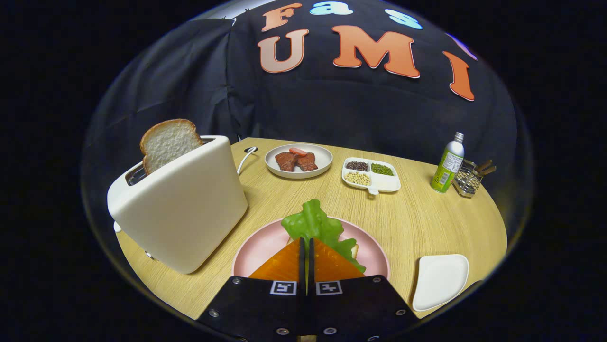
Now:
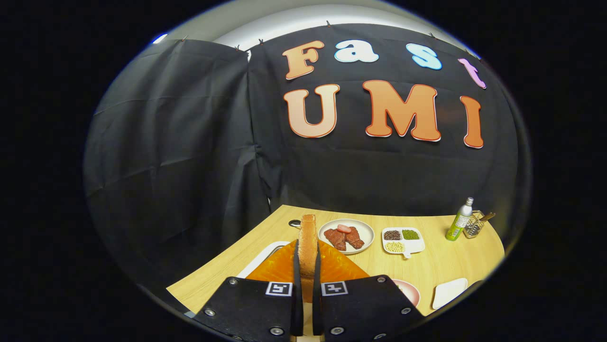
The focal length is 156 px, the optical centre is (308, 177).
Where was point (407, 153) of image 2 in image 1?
[380, 85]
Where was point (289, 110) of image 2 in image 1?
[261, 53]
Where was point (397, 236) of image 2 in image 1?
[364, 168]
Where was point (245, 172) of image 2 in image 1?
[216, 110]
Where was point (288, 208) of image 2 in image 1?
[251, 139]
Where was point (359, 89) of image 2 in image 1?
[328, 32]
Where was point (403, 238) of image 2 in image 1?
[371, 171]
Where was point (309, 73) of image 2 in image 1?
[283, 24]
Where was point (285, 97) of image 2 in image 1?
[259, 44]
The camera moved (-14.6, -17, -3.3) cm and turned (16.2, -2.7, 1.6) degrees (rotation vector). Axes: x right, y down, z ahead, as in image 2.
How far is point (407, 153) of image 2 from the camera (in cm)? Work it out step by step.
In image 1: (380, 85)
Lens distortion: too large to triangulate
Estimated depth ≈ 61.4 cm
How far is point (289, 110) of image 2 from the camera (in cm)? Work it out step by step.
In image 1: (261, 53)
Lens distortion: too large to triangulate
Estimated depth ≈ 83.0 cm
